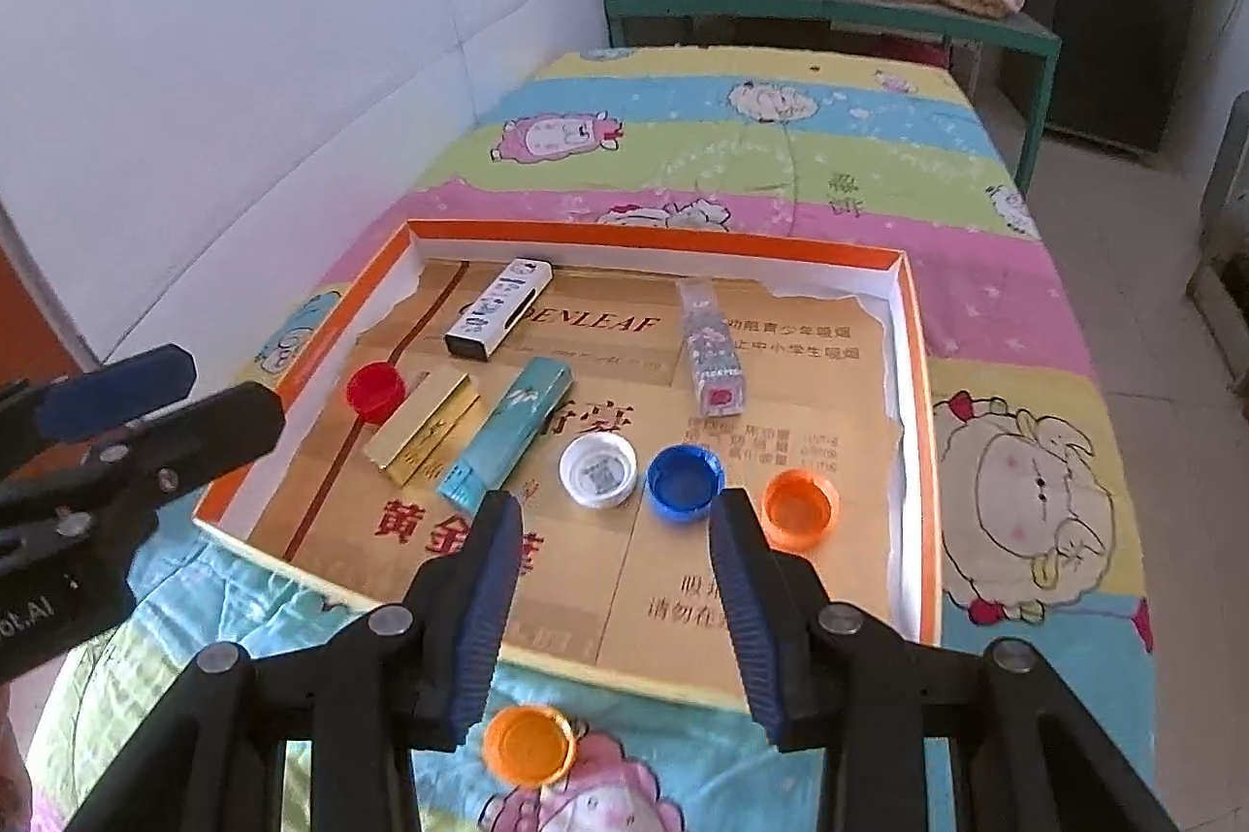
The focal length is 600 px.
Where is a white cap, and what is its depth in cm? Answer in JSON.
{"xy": [597, 470], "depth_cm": 24.2}
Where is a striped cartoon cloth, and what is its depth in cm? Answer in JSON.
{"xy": [772, 141], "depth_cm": 45.9}
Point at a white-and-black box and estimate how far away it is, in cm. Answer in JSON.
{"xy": [497, 307], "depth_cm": 31.2}
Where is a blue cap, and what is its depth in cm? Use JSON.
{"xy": [685, 480], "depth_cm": 23.4}
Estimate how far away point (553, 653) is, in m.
0.197
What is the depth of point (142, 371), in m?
0.142
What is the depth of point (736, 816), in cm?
14.8
